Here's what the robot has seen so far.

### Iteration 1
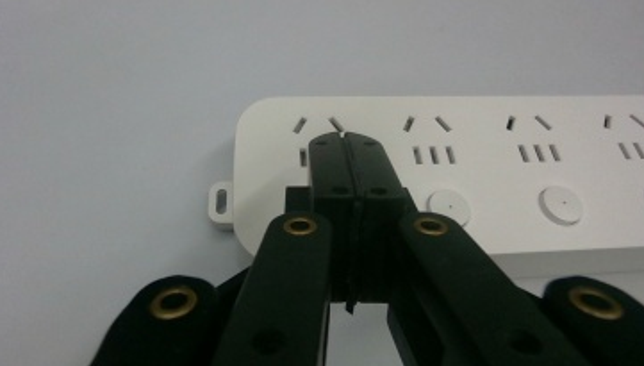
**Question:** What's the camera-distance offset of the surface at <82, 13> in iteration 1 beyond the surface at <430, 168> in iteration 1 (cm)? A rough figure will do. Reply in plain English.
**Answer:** 7 cm.


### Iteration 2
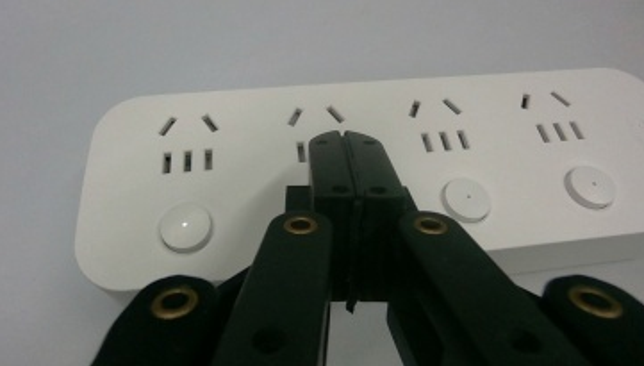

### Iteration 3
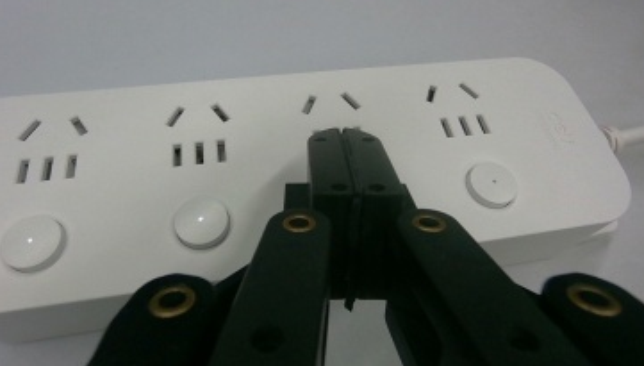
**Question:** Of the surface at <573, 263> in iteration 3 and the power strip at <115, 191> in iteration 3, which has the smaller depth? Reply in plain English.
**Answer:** That would be the power strip at <115, 191> in iteration 3.

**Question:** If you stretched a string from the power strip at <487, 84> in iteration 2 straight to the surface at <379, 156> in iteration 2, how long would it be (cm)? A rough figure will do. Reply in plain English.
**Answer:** 8 cm or so.

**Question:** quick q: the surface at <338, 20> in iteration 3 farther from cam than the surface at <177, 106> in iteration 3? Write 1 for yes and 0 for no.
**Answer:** 1

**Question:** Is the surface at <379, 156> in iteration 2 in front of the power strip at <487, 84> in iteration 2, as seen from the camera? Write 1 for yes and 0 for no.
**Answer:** 1

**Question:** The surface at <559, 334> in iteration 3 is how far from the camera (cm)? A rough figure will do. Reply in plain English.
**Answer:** 5 cm or so.

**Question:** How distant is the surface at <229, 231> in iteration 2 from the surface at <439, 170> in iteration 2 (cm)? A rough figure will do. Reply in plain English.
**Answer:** Best guess: 7 cm.

